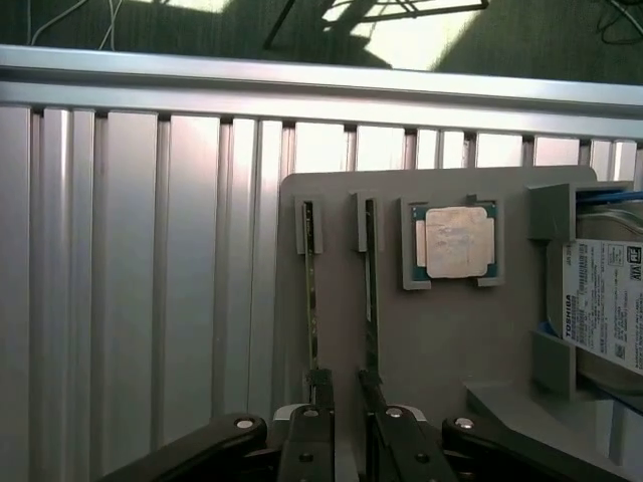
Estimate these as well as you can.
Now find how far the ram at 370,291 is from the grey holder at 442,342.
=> 2.5in
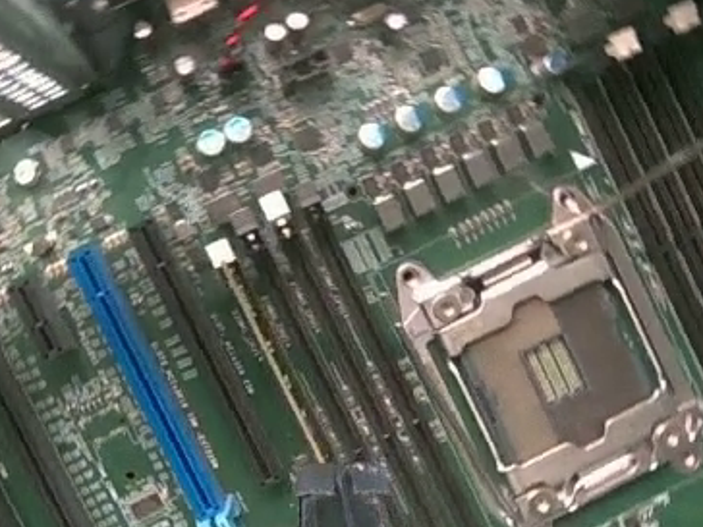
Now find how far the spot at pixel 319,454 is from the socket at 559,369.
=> 3.2in
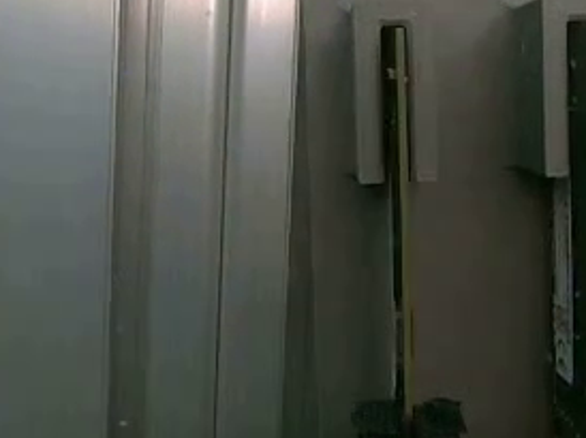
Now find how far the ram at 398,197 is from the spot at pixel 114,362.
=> 3.1in
